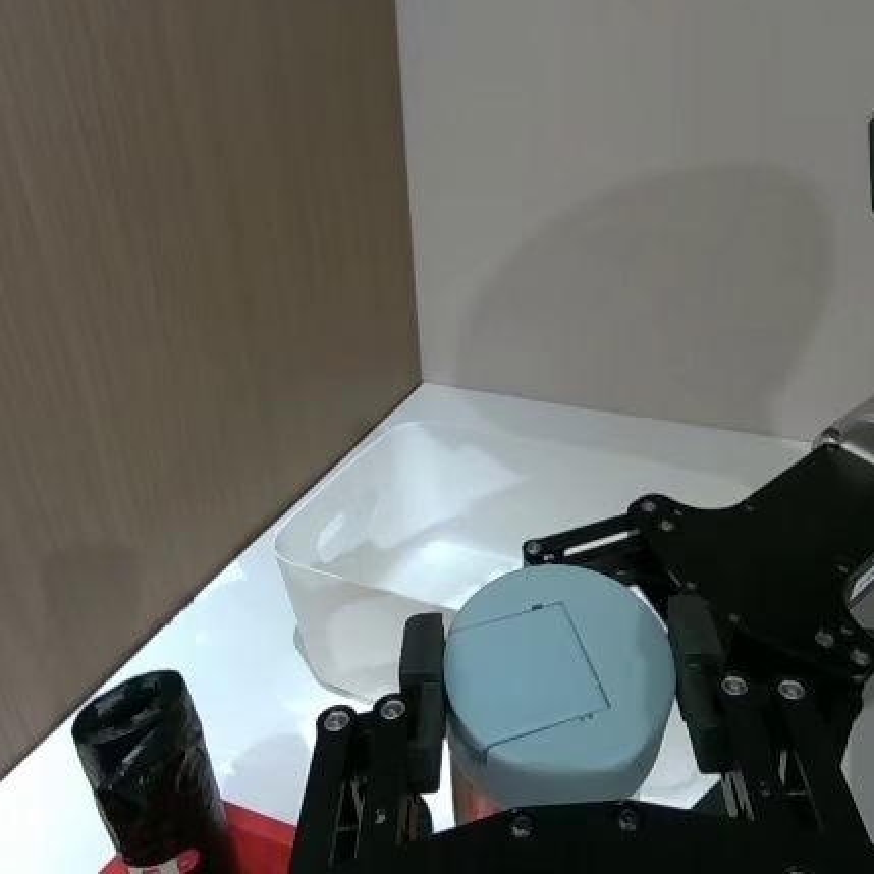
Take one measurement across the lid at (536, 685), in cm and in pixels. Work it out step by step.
Real size: about 4.7 cm
Endpoints: (447, 691), (673, 676)
Apparent size = sqrt((673 - 447)^2 + (691 - 676)^2) = 226 px
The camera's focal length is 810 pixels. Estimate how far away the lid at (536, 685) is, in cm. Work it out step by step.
Depth = focal length * real size / apparent size = 810 * 4.7 / 226 = 16.8 cm
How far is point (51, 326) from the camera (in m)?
0.49
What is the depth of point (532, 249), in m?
0.86
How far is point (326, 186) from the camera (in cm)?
74.2
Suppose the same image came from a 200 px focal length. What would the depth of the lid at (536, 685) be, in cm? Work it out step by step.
Depth = focal length * real size / apparent size = 200 * 4.7 / 226 = 4.2 cm
